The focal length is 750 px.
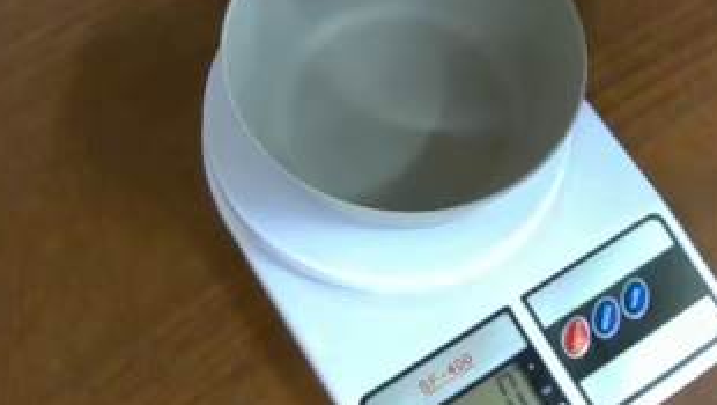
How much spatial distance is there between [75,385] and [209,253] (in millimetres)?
72

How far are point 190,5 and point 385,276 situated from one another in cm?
17.1

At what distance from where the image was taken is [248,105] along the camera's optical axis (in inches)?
10.19

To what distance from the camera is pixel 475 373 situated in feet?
0.90

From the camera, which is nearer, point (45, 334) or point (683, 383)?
point (683, 383)

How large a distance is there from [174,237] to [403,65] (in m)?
0.12

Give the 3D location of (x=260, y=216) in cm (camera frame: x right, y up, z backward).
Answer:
(-3.5, -0.6, -27.7)

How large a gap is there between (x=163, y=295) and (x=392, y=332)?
3.80 inches

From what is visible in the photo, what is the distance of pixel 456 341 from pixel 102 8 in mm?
224

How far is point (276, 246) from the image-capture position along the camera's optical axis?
27.4 cm

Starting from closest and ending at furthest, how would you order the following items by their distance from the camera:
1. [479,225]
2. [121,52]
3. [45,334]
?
[479,225]
[45,334]
[121,52]

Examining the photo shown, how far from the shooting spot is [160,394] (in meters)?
0.29

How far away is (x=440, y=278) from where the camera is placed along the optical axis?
27.2cm

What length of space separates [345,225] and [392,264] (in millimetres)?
23

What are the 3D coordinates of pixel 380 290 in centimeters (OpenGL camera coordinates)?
(0.8, -3.2, -27.3)

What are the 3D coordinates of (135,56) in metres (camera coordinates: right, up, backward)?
(-0.099, 0.064, -0.350)

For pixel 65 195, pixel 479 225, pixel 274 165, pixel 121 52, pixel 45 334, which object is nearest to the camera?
pixel 274 165

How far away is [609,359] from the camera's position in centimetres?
27.7

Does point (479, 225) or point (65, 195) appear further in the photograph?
point (65, 195)

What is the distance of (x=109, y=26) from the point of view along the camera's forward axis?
0.36 meters

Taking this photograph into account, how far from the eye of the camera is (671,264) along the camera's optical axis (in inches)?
11.33

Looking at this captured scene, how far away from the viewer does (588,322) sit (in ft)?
0.92
